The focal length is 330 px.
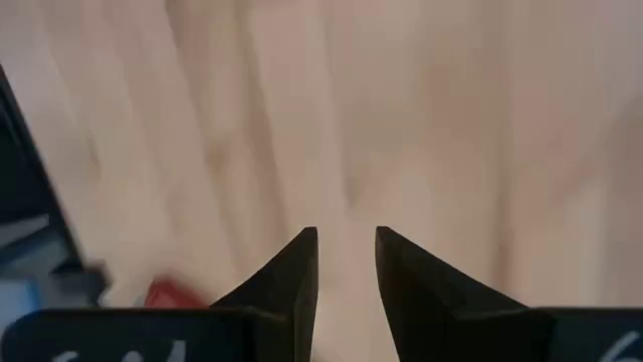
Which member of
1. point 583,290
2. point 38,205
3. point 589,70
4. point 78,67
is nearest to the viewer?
point 589,70

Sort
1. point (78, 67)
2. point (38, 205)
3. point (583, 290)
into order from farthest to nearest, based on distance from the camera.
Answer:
1. point (38, 205)
2. point (78, 67)
3. point (583, 290)

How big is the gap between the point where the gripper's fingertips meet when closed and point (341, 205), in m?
0.097

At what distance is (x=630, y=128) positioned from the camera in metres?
0.159

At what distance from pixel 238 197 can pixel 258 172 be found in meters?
0.025

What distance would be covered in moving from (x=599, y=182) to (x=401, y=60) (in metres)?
0.122

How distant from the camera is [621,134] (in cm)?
16.0

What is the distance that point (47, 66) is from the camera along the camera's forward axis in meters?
0.231

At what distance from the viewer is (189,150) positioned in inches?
8.71

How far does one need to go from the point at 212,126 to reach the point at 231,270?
10.6 centimetres

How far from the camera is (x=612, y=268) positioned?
0.178 metres

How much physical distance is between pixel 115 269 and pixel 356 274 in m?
0.203

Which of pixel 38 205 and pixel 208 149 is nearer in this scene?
pixel 208 149

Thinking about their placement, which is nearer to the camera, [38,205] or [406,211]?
[406,211]

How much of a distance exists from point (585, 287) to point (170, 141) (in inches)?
10.75

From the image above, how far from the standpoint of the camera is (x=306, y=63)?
0.615 feet

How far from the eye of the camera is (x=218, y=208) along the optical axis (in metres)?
0.228

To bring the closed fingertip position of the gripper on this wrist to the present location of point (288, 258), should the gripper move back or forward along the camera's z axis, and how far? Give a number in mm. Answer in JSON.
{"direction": "back", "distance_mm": 30}

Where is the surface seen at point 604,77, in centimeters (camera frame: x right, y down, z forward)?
(13.9, -5.1, 15.6)

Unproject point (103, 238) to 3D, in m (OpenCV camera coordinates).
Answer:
(-0.175, 0.046, 0.262)

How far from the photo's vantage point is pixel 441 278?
2.70 inches

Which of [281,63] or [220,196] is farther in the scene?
[220,196]

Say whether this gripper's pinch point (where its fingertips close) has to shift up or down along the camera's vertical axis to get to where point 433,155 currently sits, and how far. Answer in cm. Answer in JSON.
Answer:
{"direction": "up", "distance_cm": 3.4}

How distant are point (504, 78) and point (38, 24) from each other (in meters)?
0.302

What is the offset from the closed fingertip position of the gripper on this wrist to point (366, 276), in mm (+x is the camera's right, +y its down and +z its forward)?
(21, 44, 105)

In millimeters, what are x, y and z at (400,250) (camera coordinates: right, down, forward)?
(21, 18, 84)

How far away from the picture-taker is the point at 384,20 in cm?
17.2
